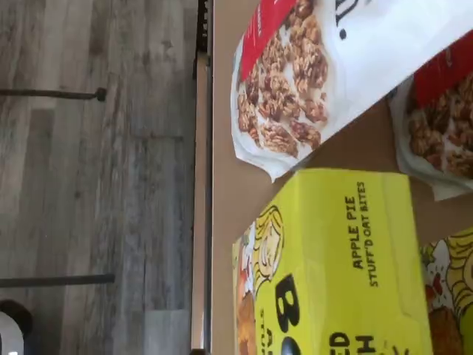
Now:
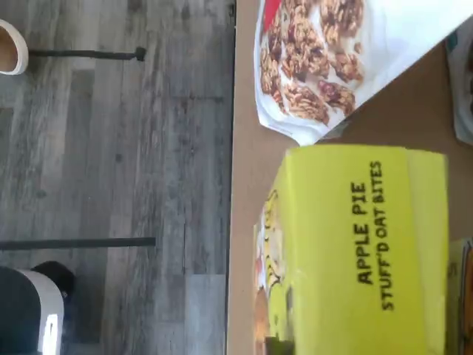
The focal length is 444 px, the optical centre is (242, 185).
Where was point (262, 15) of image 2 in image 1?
[239, 68]
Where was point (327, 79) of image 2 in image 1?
[297, 120]
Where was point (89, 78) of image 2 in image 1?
[49, 117]
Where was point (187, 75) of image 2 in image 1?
[147, 115]
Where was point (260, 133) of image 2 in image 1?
[235, 166]
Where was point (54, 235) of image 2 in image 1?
[9, 274]
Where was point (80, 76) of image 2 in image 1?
[40, 115]
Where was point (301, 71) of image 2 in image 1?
[276, 113]
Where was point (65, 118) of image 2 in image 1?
[23, 156]
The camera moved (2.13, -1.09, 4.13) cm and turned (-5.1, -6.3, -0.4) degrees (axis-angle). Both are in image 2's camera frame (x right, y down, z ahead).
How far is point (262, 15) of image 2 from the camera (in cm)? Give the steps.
In image 1: (239, 68)
Lens distortion: small
Corrected for the turn = (239, 68) rotated by (5.1, 6.3, 0.4) degrees = (290, 24)
Shift in x = 290 - 262 = 28 px
Pixels from centre = 290 - 242 = 48 px
Depth = (focal length × move right - pixels from centre × move ahead) / shift = (444 × 2.13 - 48 × 4.13) / 28 = (945.72 - 198.24) / 28 = 747.48 / 28 = 26.7 cm
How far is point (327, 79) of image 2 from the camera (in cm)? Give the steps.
In image 1: (297, 120)
Lens distortion: small
Corrected for the turn = (297, 120) rotated by (5.1, 6.3, 0.4) degrees = (350, 78)
Shift in x = 350 - 327 = 23 px
Pixels from centre = 350 - 242 = 108 px
Depth = (focal length × move right - pixels from centre × move ahead) / shift = (444 × 2.13 - 108 × 4.13) / 23 = (945.72 - 446.04) / 23 = 499.68 / 23 = 21.7 cm
